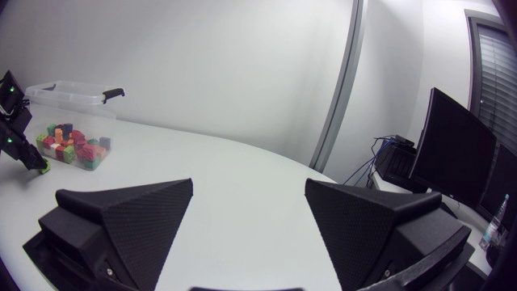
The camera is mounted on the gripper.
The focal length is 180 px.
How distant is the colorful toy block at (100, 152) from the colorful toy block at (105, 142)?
roughly 31 millimetres

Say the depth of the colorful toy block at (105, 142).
roughly 360 millimetres

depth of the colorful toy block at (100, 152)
roughly 338 millimetres

